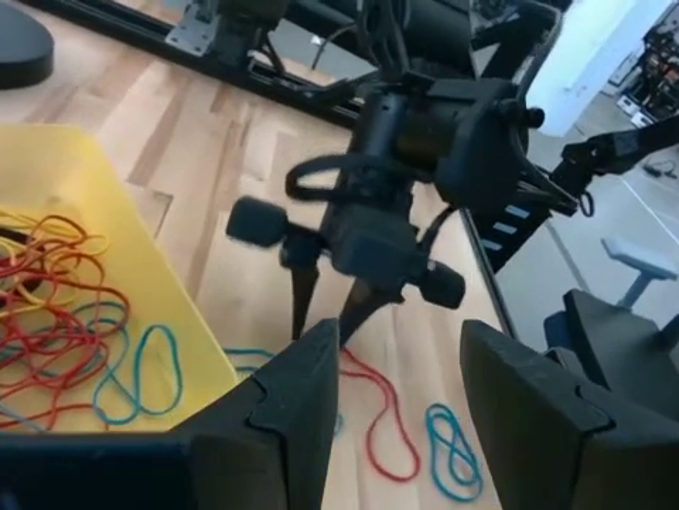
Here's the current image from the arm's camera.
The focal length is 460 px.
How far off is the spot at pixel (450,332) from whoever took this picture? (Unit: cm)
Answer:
approximately 46.0 centimeters
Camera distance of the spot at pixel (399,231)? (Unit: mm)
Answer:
approximately 299 millimeters
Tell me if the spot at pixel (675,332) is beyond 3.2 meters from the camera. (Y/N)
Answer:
N
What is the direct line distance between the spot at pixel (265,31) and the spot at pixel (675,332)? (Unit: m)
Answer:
approximately 1.520 meters
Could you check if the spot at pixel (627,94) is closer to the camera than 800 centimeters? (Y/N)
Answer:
Y
